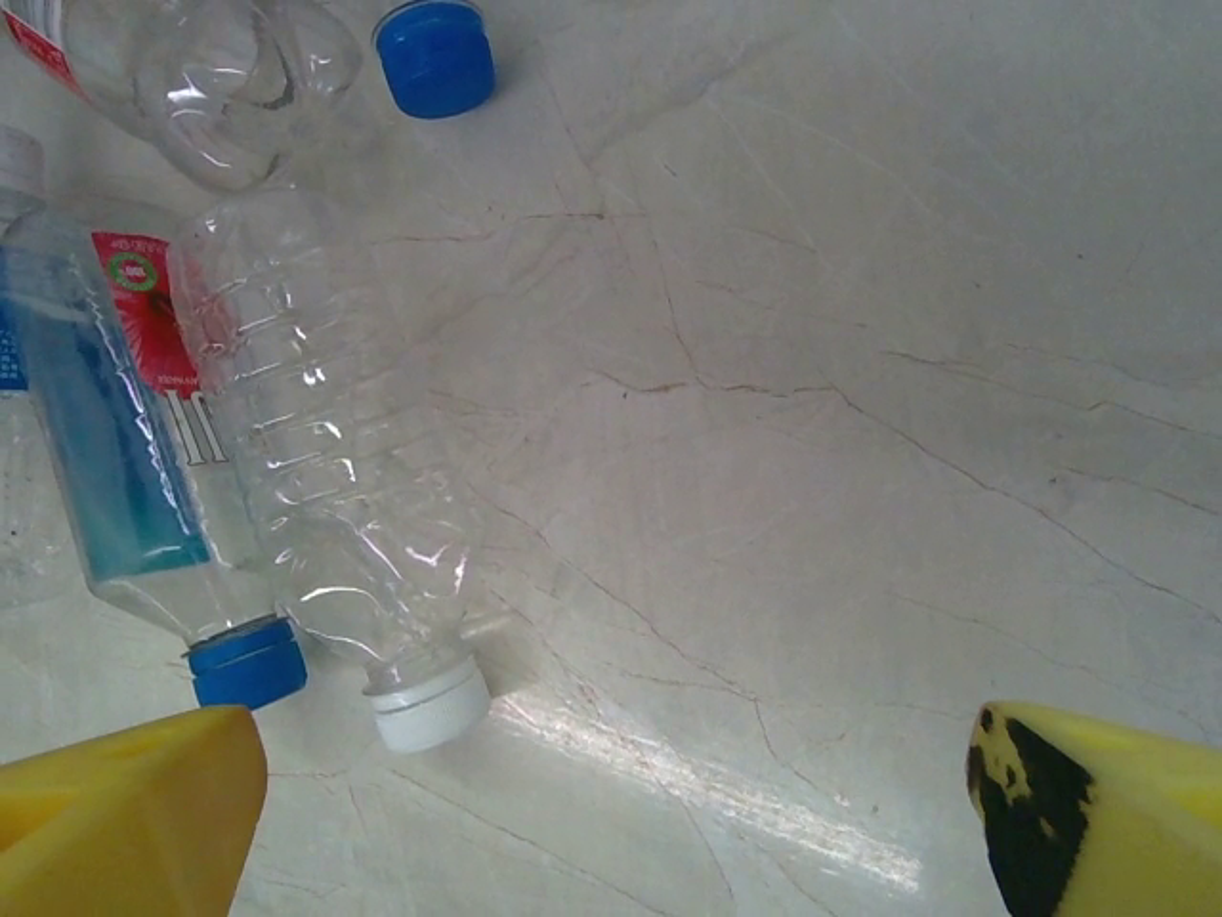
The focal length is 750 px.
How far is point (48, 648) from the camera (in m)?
0.29
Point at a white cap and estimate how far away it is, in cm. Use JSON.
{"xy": [417, 717], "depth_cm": 20.2}
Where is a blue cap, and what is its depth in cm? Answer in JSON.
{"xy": [430, 42], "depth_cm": 19.8}
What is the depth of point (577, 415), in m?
0.22
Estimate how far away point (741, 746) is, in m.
0.20
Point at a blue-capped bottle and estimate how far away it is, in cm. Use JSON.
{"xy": [167, 553], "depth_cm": 20.9}
